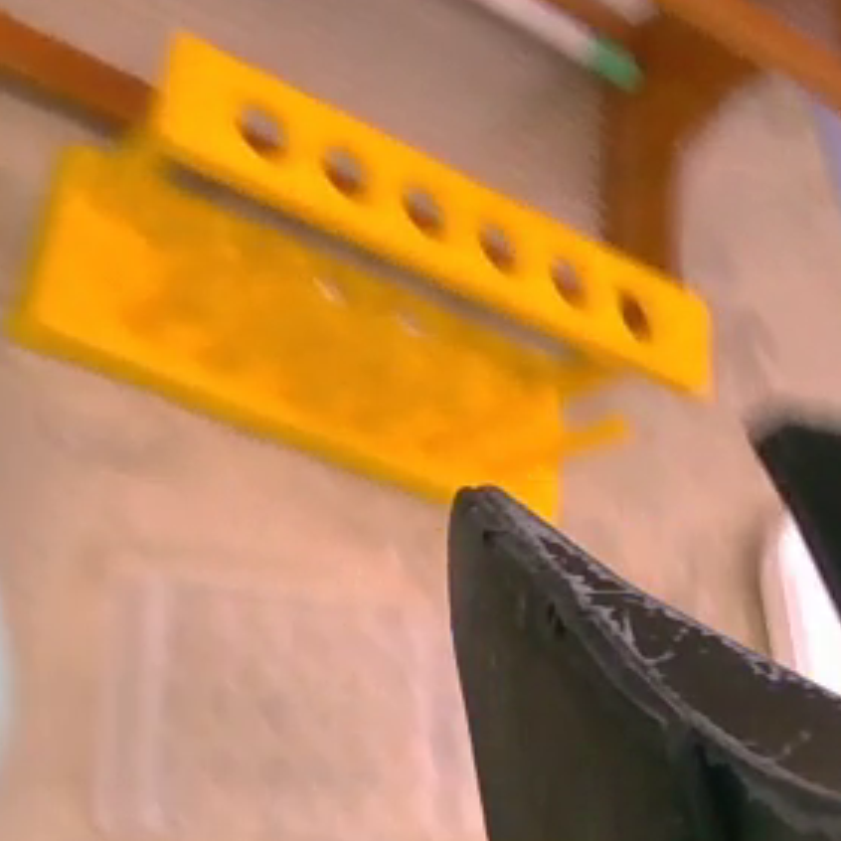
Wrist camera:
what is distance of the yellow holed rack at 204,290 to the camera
around 46.3 centimetres
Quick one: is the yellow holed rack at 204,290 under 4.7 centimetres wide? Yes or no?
no
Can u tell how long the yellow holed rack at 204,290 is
around 22.7 centimetres
